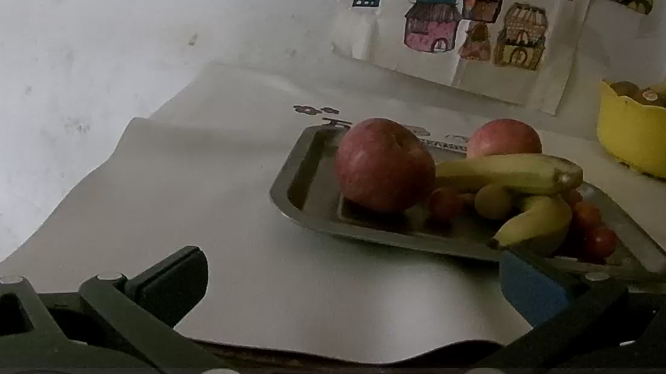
To drag the yellow-green banana at (528,173) away from the dark red apple at (383,168), should I pull it rightward in the picture? Format: JSON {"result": "yes"}
Is the yellow-green banana at (528,173)'s pixel column index in the image lower than the dark red apple at (383,168)'s? Format: JSON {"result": "no"}
Were the photo reflected across its vertical midline, where would the yellow bowl at (649,138) end up, left or right? Format: JSON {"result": "left"}
